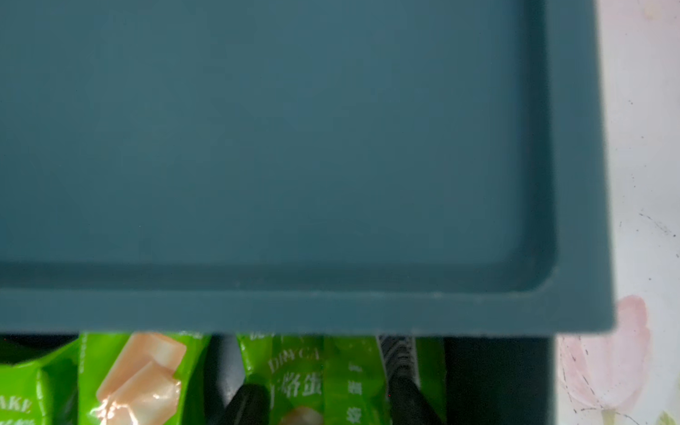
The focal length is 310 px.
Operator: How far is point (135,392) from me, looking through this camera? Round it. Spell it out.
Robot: Nine centimetres
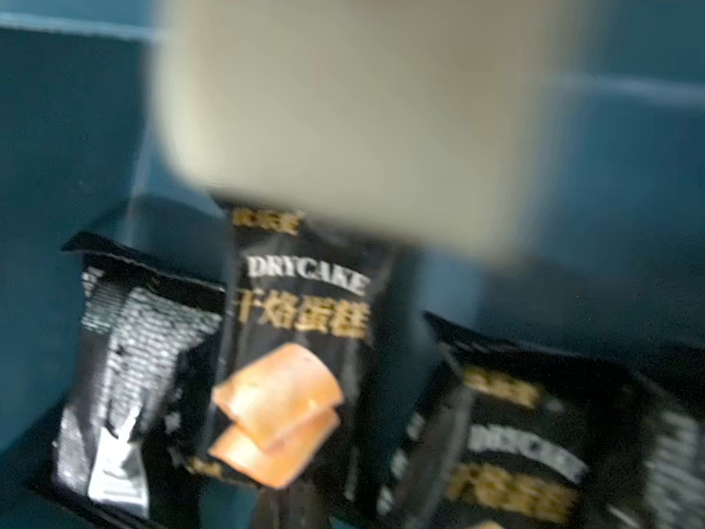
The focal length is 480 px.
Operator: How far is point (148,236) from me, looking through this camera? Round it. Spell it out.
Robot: Fourteen centimetres
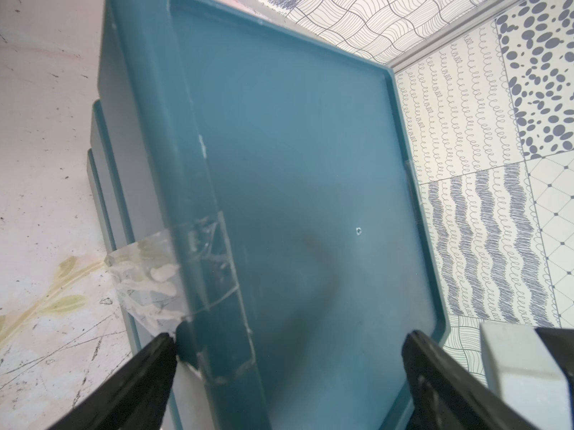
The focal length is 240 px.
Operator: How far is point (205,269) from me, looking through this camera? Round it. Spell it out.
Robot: Seven centimetres
